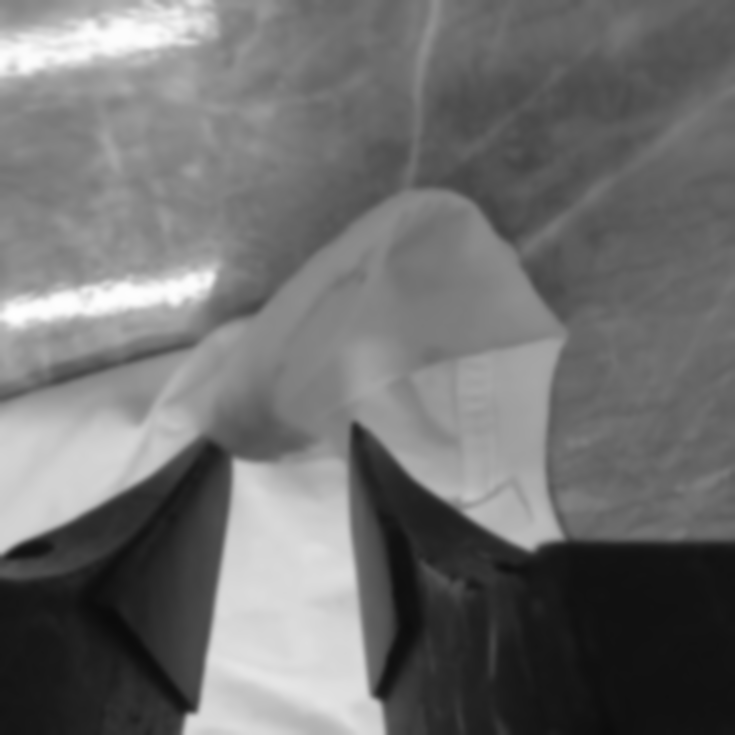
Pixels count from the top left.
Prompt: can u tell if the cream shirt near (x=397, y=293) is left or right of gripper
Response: right

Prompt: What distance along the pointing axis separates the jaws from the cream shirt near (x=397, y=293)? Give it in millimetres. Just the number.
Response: 33

